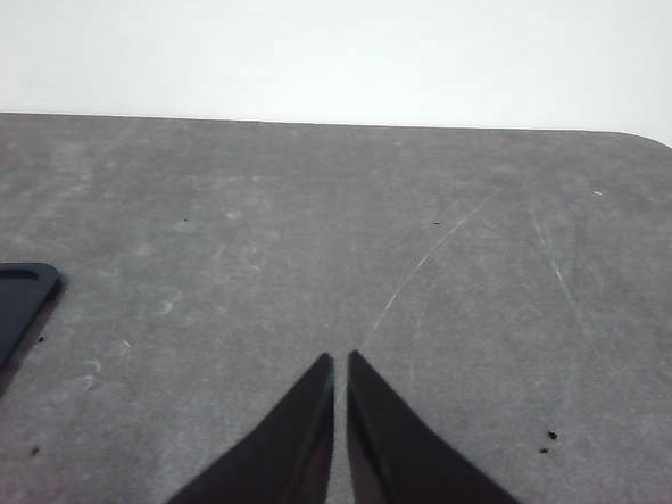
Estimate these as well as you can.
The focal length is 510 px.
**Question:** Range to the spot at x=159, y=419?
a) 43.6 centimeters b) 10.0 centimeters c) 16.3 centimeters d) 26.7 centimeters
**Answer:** d

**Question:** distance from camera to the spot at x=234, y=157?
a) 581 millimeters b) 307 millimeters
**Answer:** a

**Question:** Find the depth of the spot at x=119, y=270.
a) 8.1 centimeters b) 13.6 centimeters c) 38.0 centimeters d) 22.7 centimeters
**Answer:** c

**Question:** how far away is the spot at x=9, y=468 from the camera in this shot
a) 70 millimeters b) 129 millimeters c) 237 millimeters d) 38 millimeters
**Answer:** c

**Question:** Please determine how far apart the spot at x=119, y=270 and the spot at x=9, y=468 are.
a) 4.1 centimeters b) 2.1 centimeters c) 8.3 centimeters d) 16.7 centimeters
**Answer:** d

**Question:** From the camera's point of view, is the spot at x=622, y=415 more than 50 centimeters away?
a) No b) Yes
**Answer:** a

